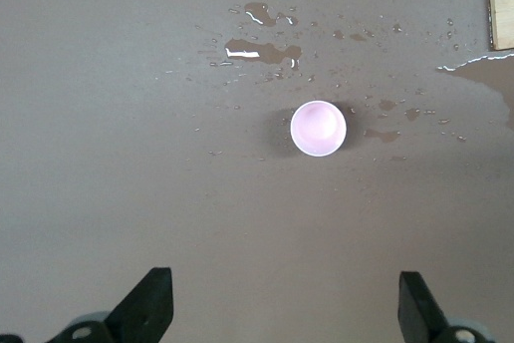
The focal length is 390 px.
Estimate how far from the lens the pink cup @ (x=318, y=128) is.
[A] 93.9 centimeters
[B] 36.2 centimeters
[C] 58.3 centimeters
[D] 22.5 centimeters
C
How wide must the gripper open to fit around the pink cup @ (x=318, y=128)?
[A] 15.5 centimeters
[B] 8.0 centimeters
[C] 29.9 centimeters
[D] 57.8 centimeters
B
